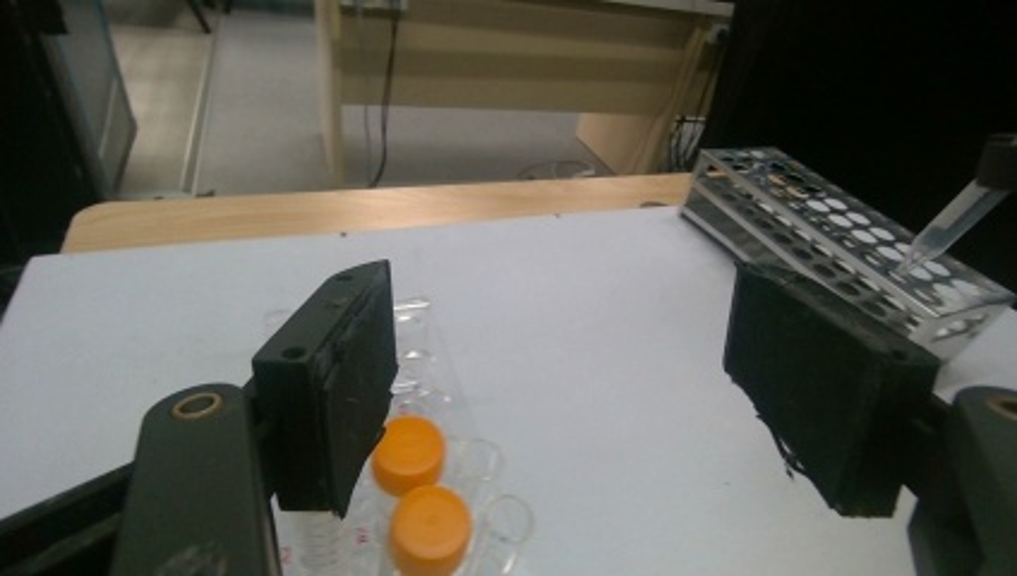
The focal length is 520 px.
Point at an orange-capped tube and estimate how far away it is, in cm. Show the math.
Position in the image: (432, 524)
Edges: (392, 530), (471, 530)
Span in pixels = 471 - 392 = 79 px
Real span ≈ 2.0 cm
Distance from the camera = focal length × real span / span in pixels = 520 × 2.0 / 79 = 13.2 cm
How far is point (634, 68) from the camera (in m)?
1.661
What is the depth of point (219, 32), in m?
2.816
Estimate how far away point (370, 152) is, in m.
1.704
